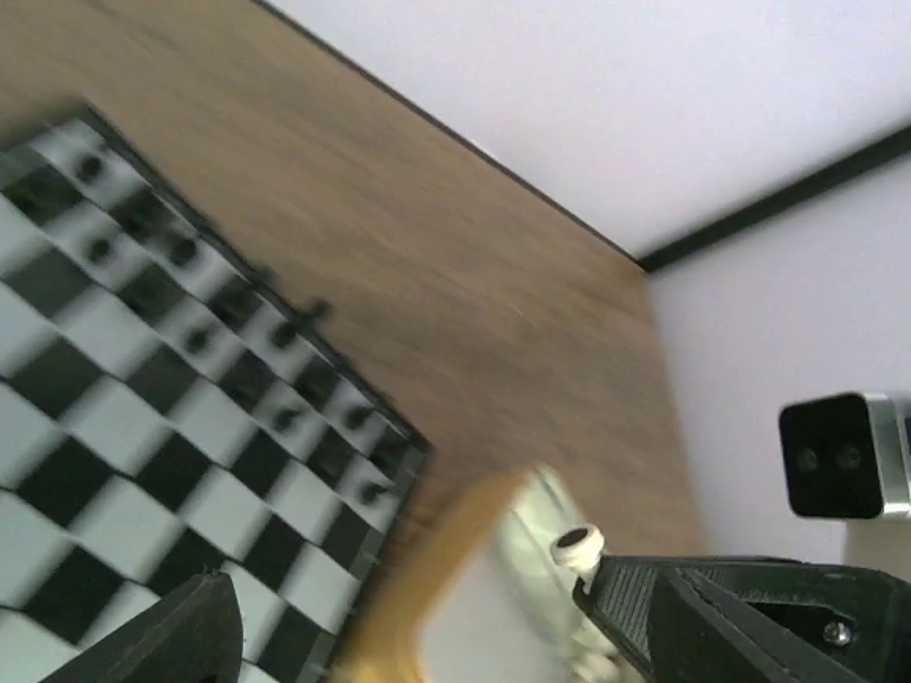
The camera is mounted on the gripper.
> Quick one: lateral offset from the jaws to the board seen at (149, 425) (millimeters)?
Left: 135 millimeters.
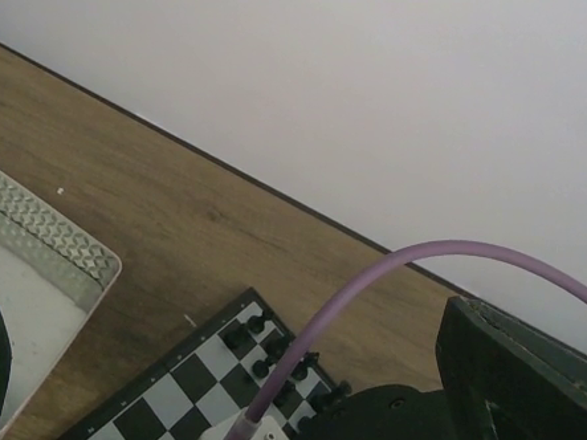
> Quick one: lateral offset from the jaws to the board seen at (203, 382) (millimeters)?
Left: 16 millimeters.
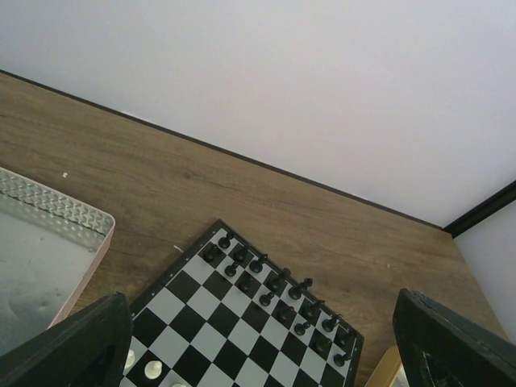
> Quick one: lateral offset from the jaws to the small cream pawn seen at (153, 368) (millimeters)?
Left: 107 millimeters.
